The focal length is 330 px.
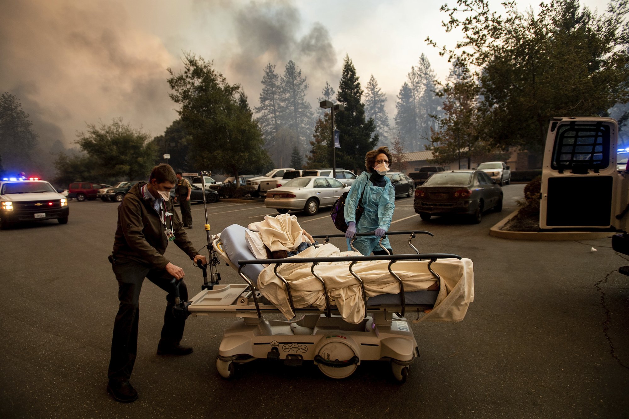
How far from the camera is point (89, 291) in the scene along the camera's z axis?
5309 mm

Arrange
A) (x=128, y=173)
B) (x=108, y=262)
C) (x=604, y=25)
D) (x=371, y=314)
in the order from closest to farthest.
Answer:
(x=371, y=314)
(x=108, y=262)
(x=604, y=25)
(x=128, y=173)

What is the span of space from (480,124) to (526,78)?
6.80 feet

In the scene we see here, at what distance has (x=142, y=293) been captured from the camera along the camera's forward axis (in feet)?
16.6

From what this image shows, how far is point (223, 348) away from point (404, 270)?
165 cm

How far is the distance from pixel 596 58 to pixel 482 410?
12018mm

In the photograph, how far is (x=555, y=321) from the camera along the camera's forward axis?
370 cm

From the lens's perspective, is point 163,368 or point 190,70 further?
point 190,70

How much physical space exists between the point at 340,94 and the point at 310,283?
1566 inches

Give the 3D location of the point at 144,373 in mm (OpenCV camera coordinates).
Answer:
(-1547, 1489, 3006)

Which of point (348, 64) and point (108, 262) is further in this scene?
point (348, 64)

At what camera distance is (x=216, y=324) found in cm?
395

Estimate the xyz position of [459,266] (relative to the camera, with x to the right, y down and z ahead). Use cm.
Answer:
(104, 41, 238)

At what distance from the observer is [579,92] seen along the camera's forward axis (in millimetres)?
9094

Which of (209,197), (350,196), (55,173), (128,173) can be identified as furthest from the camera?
(55,173)

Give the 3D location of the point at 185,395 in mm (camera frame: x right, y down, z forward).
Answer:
(-1045, 1510, 2684)

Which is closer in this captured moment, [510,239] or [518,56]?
[510,239]

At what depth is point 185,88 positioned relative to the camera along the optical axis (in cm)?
2262

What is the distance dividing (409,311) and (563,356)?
67.3 inches

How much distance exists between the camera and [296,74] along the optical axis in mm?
79000

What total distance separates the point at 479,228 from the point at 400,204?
6.64 m

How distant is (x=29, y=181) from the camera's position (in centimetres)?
1311

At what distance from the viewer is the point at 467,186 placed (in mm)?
9562
